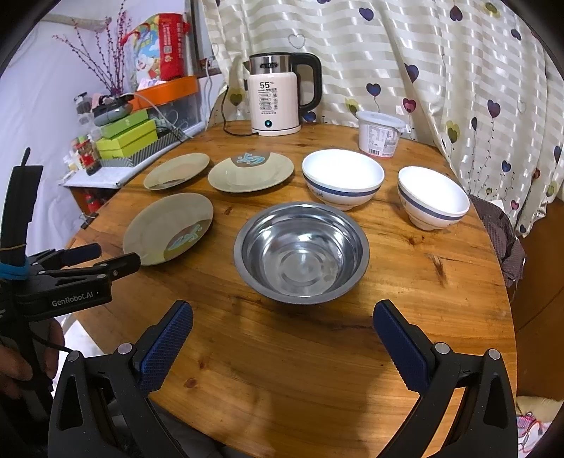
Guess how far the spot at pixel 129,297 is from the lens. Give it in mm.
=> Approximately 210 mm.
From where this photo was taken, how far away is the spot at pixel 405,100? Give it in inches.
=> Looks like 19.4 in.
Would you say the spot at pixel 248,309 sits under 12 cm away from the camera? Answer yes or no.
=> no
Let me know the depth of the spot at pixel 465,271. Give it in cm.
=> About 20.5 cm.
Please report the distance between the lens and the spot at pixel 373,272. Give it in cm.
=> Roughly 22.0 cm from the viewpoint.
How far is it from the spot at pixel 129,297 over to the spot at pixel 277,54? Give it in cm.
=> Just about 59.2 cm.
